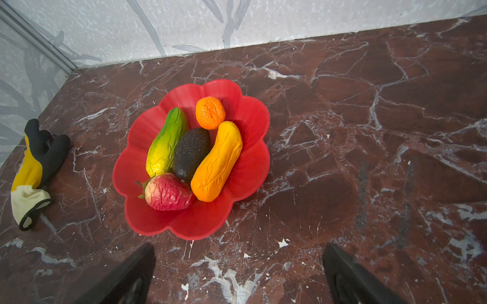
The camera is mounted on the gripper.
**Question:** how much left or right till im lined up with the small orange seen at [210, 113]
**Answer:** left by 4.0 centimeters

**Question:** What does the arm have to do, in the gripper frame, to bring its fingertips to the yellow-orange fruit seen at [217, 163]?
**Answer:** left by 2.6 centimeters / down by 3.7 centimeters / forward by 15.5 centimeters

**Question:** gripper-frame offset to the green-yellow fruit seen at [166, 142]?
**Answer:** left by 11.2 centimeters / down by 2.4 centimeters / forward by 19.7 centimeters

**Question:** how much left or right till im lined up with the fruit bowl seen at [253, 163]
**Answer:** right by 2.6 centimeters

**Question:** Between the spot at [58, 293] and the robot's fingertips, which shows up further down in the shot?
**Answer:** the spot at [58, 293]

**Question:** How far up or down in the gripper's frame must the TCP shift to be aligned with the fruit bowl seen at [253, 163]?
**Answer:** down by 3.7 centimeters

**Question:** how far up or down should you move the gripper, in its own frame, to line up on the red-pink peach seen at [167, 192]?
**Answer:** down by 6.3 centimeters

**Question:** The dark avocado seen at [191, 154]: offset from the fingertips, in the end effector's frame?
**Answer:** left by 6.7 centimeters / down by 3.2 centimeters / forward by 17.2 centimeters

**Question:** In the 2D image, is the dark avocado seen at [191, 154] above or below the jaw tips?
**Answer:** above

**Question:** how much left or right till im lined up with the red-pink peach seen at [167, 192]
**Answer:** left by 9.3 centimeters

